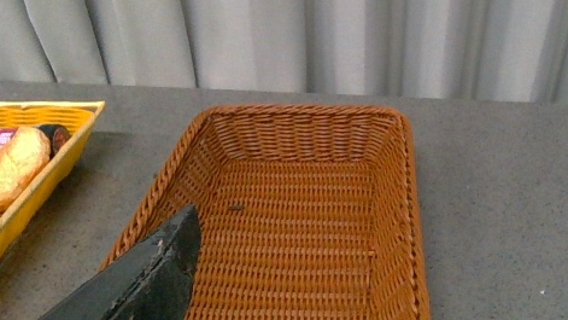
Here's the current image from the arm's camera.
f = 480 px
- the basket at (309, 302) from fingertips, gripper axes: left 4.2 cm, down 26.6 cm, forward 18.7 cm
